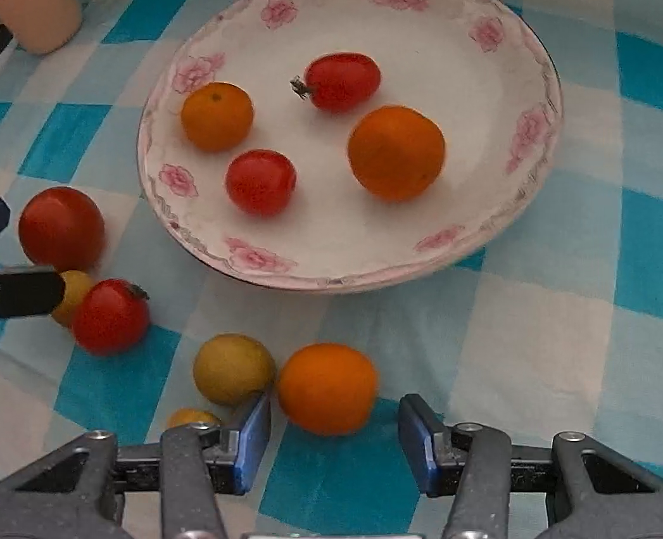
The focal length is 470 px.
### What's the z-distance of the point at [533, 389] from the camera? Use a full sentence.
The point at [533, 389] has a depth from the camera of 15.9cm.

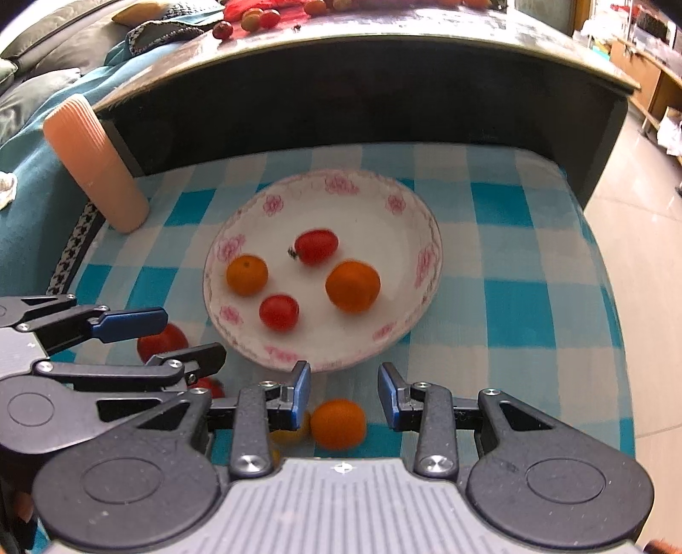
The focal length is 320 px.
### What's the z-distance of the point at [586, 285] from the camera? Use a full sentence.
The point at [586, 285] has a depth from the camera of 21.0cm.

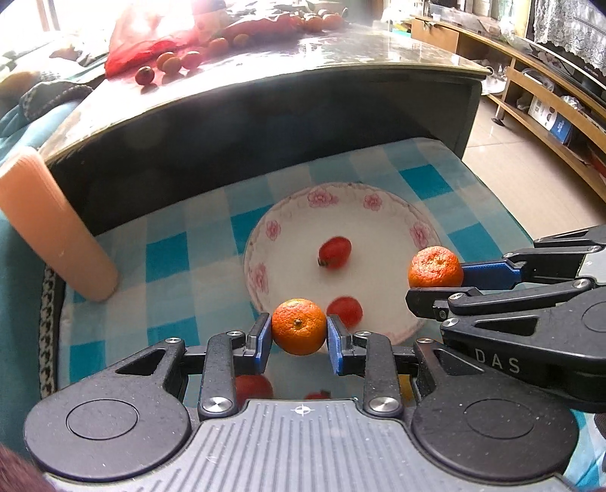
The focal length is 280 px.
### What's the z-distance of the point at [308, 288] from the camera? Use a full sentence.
The point at [308, 288] has a depth from the camera of 26.0cm.

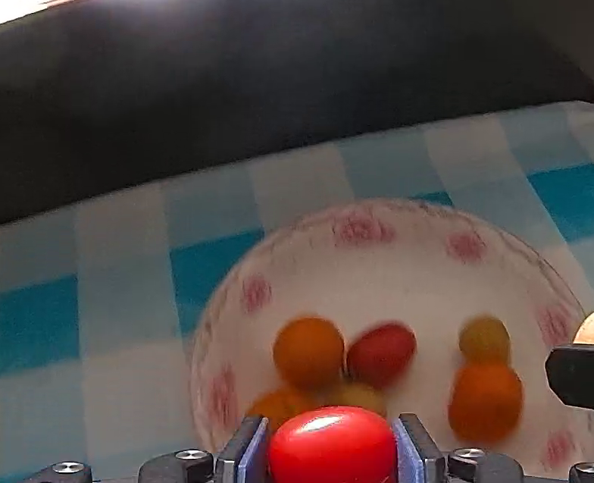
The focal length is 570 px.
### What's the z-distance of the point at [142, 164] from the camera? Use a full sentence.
The point at [142, 164] has a depth from the camera of 33.0cm.

